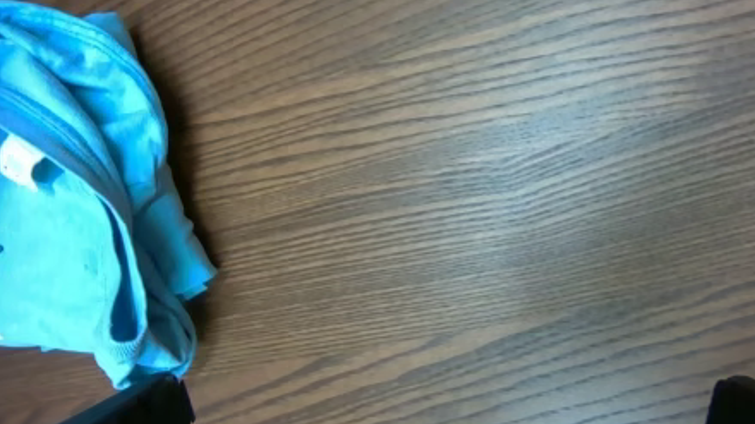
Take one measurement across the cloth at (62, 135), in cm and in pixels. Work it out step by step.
True size ≈ 19.5 cm
Edges: (49, 10), (87, 351)
Size in the image = √((87 - 49)² + (351 - 10)²) = 343 px
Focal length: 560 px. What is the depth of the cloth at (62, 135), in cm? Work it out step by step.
Distance from the camera = focal length · true size / size in the image = 560 · 19.5 / 343 = 31.8 cm
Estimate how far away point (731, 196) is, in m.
0.287
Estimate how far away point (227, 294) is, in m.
0.354
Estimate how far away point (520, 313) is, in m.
0.312
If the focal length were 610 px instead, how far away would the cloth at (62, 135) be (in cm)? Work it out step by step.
Distance from the camera = focal length · true size / size in the image = 610 · 19.5 / 343 = 34.7 cm
